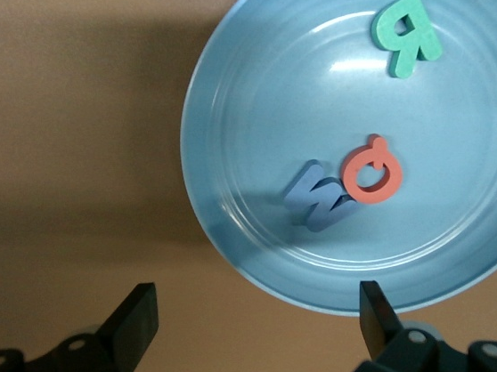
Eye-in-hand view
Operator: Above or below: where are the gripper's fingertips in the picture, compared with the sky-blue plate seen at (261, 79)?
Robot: below
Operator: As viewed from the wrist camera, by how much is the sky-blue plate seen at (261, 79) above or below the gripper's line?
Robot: 99 mm up
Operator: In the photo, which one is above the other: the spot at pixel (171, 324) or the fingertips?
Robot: the fingertips
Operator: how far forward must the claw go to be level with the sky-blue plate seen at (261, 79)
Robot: 21 mm
